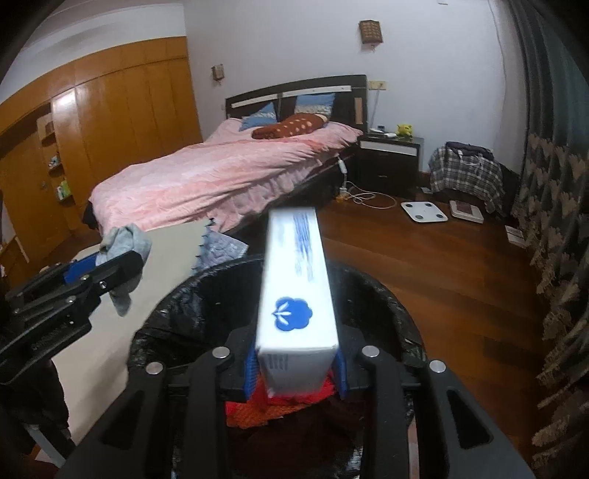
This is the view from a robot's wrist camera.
sensor-to-bin at (390, 306) distance: 246 mm.
camera-to-point (127, 354) distance: 237 mm.
distance from the bin at (390, 306) to point (329, 60): 2364 mm.
point (362, 163) depth (from camera): 1702 mm.
3D distance between point (127, 354) and point (362, 163): 1881 mm.
point (463, 132) z-depth: 1298 mm.
depth at point (313, 313): 88 mm.
